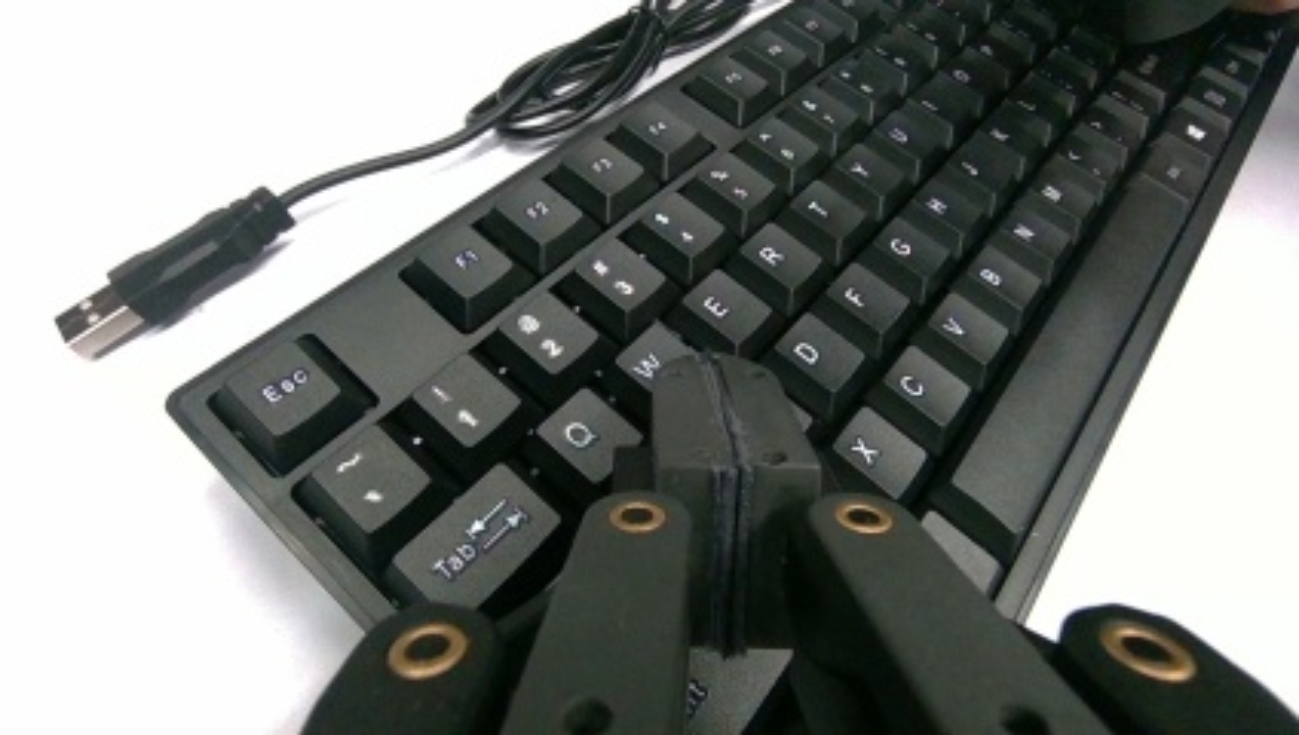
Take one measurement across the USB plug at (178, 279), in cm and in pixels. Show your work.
True span ≈ 1.3 cm
Opposite edges: (159, 245), (192, 304)
Span in the image = √((192 - 159)² + (304 - 245)²) = 68 px
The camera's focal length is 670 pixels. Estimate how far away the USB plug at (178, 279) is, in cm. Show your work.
Depth = focal length · true span / span in the image = 670 · 1.3 / 68 = 12.8 cm
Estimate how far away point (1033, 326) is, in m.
0.15
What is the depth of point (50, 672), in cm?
9.9
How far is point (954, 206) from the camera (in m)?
0.15
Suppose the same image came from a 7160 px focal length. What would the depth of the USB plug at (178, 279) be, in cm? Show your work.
Depth = focal length · true span / span in the image = 7160 · 1.3 / 68 = 136.9 cm
